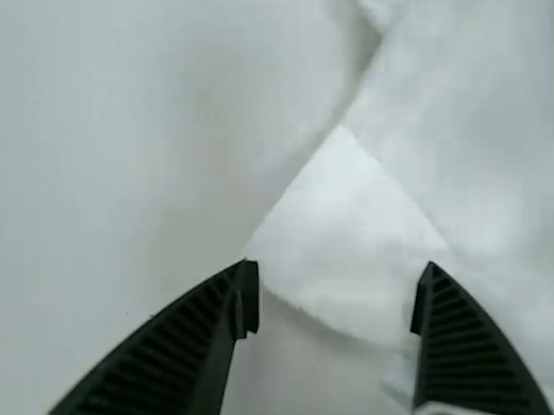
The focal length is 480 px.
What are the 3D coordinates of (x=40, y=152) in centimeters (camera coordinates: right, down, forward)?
(-11.4, -2.7, 23.6)

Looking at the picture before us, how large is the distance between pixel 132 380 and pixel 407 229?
8.8cm

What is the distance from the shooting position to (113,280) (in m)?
0.22

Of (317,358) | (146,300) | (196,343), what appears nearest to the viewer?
(196,343)

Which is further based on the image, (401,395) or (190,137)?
(190,137)

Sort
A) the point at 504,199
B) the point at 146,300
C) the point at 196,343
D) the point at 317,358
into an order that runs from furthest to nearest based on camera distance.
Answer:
the point at 146,300 > the point at 317,358 > the point at 504,199 > the point at 196,343

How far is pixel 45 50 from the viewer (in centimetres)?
22.7

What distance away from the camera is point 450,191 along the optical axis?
5.38 inches

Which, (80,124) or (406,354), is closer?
(406,354)

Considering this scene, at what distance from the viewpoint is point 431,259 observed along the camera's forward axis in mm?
139

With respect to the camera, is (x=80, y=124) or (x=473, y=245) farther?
(x=80, y=124)

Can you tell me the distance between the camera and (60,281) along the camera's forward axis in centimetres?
23.7

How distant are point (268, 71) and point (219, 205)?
52 millimetres

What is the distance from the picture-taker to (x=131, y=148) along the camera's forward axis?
7.95 inches

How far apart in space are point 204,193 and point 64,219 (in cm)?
8.7

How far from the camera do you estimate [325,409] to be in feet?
0.54

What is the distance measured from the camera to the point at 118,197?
0.21 metres

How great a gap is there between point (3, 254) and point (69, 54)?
115mm

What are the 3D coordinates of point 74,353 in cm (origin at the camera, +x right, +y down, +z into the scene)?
(-9.9, 7.1, 23.7)

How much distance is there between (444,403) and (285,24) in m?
0.12

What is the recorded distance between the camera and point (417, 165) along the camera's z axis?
14.1cm

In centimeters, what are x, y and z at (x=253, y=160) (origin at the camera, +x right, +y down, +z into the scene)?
(-0.8, -1.7, 17.1)
